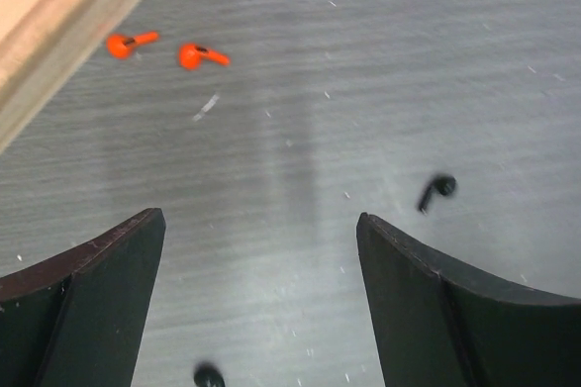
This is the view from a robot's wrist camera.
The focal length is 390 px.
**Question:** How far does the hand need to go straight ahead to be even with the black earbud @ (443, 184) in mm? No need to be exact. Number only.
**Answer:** 84

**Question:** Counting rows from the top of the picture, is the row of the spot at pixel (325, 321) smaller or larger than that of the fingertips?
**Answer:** larger

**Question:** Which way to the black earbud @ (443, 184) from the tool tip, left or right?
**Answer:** right

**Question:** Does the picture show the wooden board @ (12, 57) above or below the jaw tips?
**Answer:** above

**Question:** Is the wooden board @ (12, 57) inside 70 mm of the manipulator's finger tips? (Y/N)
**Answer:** N

